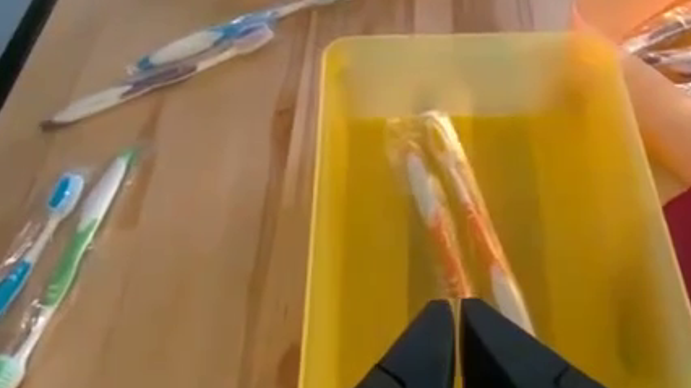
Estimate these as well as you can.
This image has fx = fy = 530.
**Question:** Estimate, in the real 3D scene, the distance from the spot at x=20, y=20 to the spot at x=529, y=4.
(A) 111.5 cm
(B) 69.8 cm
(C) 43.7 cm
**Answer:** C

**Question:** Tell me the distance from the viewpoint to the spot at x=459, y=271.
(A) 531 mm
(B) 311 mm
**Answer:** B

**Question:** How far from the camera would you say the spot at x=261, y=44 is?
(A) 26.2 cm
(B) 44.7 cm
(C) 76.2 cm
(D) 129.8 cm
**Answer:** B

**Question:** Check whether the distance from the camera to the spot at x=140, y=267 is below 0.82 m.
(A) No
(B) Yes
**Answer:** B

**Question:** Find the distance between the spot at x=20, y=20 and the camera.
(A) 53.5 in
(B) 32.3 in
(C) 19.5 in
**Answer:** C

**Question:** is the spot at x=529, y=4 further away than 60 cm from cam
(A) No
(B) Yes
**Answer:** A

